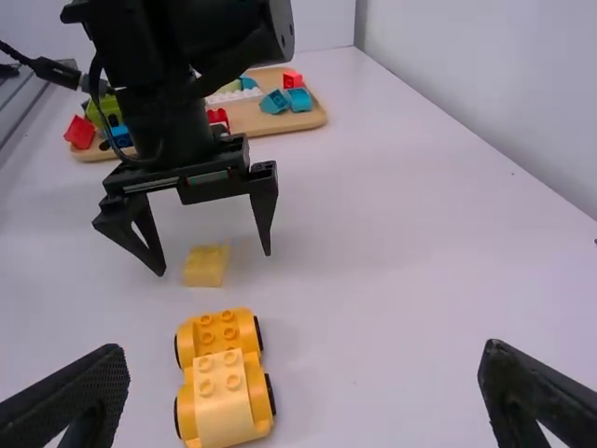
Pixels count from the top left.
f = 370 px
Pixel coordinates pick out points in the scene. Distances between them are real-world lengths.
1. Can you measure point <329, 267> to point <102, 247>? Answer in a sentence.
The vector from point <329, 267> to point <102, 247> has a length of 23.3 centimetres.
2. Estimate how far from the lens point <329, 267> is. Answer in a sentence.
The picture puts point <329, 267> at a depth of 34.4 centimetres.
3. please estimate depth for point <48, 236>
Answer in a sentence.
The range from the camera to point <48, 236> is 38.9 centimetres.
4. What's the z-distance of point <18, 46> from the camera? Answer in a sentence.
Point <18, 46> appears at a camera distance of 70.8 centimetres.
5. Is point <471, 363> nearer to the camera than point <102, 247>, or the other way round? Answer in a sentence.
In the depth comparison of point <102, 247> and point <471, 363>, the closer one is point <471, 363>.
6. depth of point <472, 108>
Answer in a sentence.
From the viewpoint of this photo, point <472, 108> is 56.4 centimetres away.
